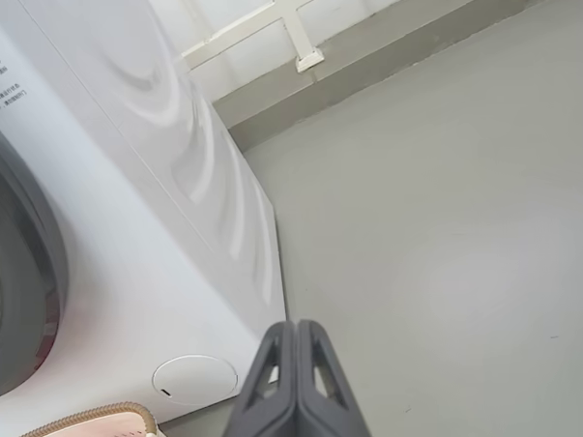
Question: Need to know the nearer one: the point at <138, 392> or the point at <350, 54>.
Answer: point at <138, 392>

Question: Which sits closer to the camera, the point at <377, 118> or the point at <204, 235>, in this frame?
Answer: point at <204, 235>

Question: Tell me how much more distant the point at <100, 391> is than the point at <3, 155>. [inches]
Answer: 7.6

